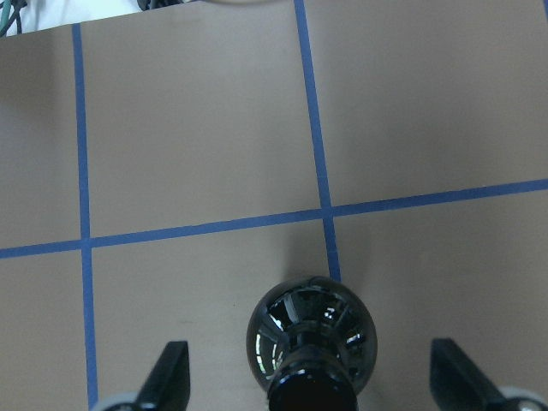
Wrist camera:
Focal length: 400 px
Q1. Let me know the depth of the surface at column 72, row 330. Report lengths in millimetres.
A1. about 386 mm

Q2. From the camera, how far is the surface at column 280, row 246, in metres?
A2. about 0.378 m

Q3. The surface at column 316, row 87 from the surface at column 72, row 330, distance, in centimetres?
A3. about 33.9 cm

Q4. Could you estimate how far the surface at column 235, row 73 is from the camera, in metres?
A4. about 0.407 m

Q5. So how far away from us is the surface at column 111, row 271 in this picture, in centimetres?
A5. about 39.0 cm

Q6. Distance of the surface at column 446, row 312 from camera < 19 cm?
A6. no

